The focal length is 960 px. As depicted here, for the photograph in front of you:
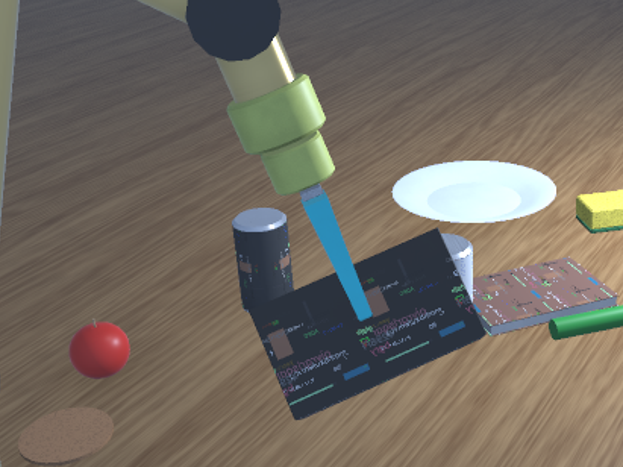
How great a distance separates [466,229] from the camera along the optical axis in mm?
1381

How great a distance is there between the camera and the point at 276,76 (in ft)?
2.450

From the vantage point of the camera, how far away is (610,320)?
1082mm

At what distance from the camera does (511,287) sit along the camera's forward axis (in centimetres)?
118.1

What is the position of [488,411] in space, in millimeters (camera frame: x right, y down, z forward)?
(183, 184, 973)

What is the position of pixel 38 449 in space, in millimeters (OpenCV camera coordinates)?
(-269, 215, 981)

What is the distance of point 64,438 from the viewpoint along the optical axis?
39.10 inches

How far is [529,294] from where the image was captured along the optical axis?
3.805 feet

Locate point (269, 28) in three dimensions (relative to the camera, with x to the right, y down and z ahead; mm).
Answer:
(-31, -155, 728)

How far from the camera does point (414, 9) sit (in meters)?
2.795

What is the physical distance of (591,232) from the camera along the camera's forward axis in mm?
1334

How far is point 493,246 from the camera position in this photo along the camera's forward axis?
1.324m
